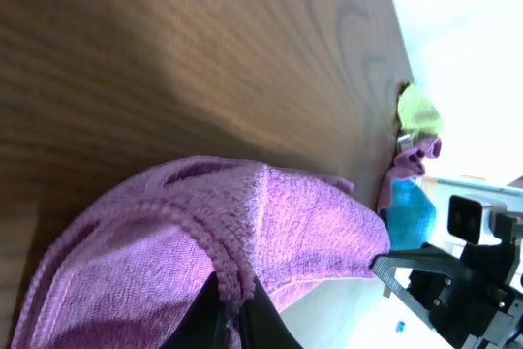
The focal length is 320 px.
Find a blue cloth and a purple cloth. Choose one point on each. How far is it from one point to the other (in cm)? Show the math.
Blue cloth: pixel (412, 212), depth ~ 55.3 cm
Purple cloth: pixel (407, 170), depth ~ 59.2 cm
Offset across the image ~ 7.7 cm
Depth offset = 59.2 - 55.3 = 3.9 cm
Distance = sqrt(offset across the image**2 + depth offset**2) = sqrt(7.7**2 + 3.9**2) = 8.6 cm
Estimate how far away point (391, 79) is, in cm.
47.5
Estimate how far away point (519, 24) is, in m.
0.426
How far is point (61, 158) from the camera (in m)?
0.102
